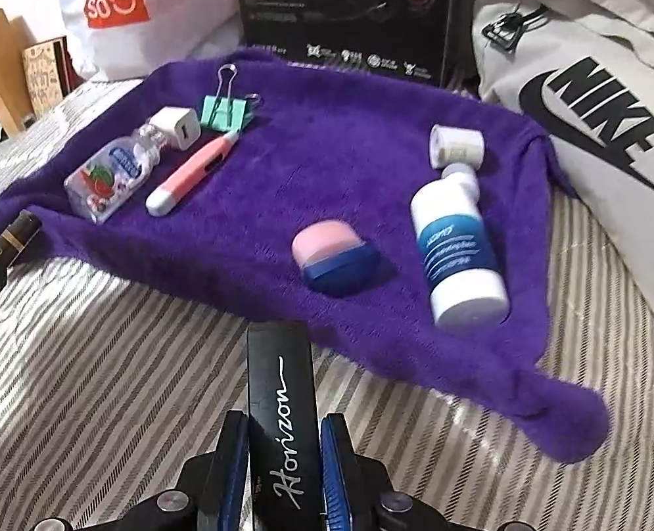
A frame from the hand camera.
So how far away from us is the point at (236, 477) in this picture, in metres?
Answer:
0.084 metres.
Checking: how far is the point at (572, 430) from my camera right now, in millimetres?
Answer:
Estimated at 140 millimetres.
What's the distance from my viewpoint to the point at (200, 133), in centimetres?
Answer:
It's about 30.2 centimetres away.
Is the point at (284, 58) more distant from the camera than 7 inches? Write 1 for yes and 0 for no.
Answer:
1
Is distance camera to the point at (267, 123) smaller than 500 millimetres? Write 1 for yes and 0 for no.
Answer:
1
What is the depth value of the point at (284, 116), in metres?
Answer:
Depth: 0.313 metres.
